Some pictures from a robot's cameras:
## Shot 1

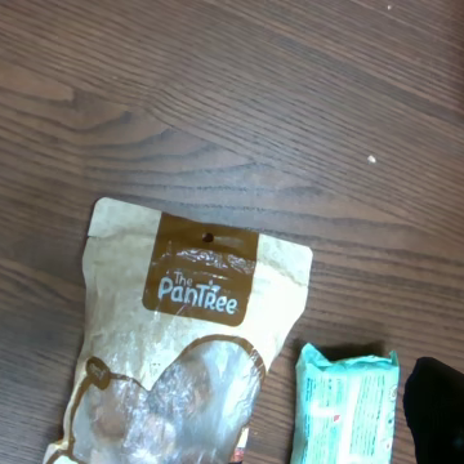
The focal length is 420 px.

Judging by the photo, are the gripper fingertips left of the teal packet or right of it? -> left
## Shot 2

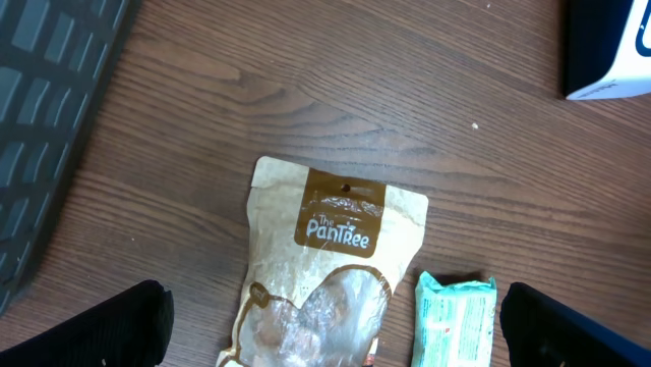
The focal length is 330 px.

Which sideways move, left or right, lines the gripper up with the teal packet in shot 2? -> right
